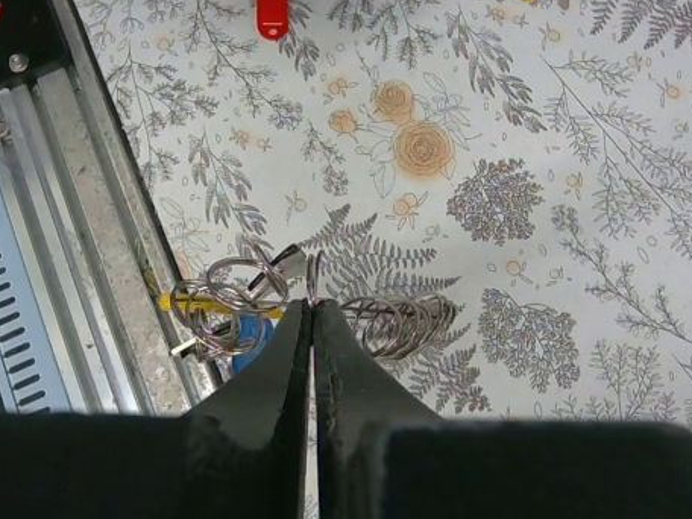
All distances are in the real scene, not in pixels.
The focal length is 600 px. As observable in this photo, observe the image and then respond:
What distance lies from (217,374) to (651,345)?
0.270 metres

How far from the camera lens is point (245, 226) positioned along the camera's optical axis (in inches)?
15.46

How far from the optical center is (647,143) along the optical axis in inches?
15.78

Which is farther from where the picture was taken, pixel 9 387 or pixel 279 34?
pixel 279 34

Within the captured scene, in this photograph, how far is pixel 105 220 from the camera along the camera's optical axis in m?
0.394

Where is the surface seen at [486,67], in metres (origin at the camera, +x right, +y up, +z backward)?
(0.098, 0.134, -0.413)

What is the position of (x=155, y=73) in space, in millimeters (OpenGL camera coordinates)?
(-137, 134, -415)

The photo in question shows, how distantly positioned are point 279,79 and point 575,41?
209mm

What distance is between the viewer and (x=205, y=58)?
417mm

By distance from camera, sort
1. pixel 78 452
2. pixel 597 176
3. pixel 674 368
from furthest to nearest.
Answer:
1. pixel 597 176
2. pixel 674 368
3. pixel 78 452

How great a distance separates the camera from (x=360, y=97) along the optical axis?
1.342 ft

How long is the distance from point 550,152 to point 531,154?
1.2 centimetres

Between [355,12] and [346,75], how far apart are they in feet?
0.165

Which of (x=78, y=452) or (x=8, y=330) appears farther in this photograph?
(x=8, y=330)

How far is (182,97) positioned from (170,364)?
18.5cm

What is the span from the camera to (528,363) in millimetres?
374

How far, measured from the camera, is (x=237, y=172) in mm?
400

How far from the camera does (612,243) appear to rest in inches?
15.28

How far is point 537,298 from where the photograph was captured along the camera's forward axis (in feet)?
1.252

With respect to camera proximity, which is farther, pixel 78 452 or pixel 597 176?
pixel 597 176

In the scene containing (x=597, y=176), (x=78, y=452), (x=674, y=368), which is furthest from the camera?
(x=597, y=176)

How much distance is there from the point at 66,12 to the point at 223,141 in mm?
164

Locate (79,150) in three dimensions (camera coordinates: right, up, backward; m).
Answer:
(-0.187, 0.076, -0.404)
